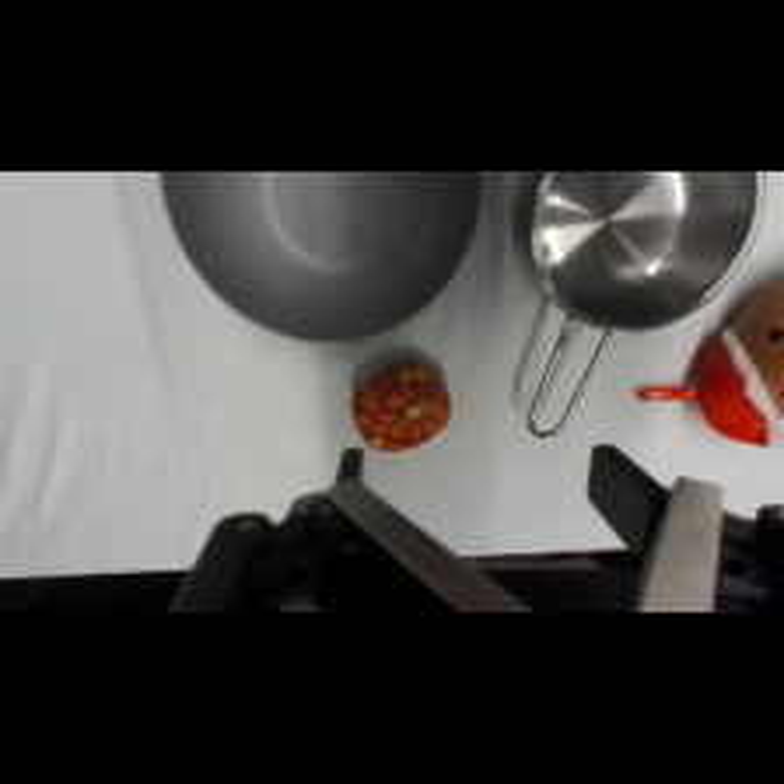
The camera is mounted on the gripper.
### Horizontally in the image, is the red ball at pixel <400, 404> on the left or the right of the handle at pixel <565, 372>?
left

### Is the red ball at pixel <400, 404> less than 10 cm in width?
yes

